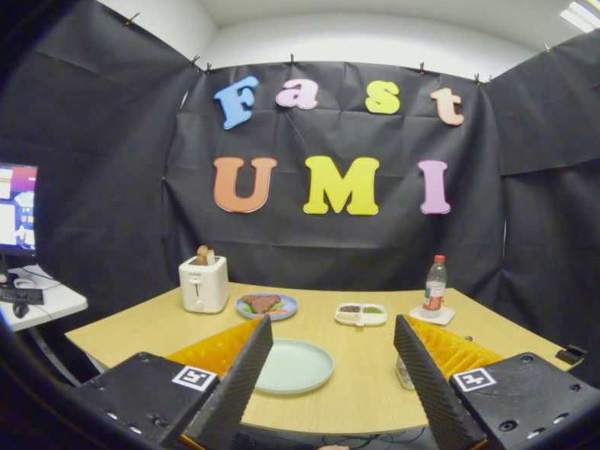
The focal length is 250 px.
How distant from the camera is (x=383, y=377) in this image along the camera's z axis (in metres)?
0.387

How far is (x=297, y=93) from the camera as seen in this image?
3.630 feet

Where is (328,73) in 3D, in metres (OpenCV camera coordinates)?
(0.113, -0.933, 1.086)

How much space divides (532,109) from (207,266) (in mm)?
1552

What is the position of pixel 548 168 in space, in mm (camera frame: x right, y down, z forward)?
(1031, -265, 606)

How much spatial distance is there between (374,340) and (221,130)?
1.222 m

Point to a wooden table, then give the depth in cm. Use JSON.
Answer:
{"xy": [365, 383], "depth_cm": 37.3}

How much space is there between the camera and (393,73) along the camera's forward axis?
1.048 metres

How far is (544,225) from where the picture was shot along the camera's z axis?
651 millimetres

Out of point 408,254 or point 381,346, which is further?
point 408,254

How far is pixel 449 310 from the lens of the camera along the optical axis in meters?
0.657

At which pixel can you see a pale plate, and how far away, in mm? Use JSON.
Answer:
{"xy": [294, 366], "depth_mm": 441}

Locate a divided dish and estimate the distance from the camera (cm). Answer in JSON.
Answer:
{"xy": [360, 313], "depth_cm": 71.8}

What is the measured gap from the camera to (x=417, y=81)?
3.400 ft

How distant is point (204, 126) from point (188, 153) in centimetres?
18.5

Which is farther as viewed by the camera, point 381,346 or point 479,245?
point 479,245

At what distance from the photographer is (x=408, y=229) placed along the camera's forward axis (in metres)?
1.070

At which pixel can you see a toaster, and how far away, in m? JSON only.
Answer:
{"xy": [204, 284], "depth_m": 0.655}

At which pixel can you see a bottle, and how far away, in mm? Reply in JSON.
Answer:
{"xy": [434, 284], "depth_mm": 631}

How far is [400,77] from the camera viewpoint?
1.045 m

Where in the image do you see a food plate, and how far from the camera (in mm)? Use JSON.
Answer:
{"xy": [266, 306], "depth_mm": 757}

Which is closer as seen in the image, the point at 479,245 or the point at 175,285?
the point at 479,245

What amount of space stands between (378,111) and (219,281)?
1119 millimetres
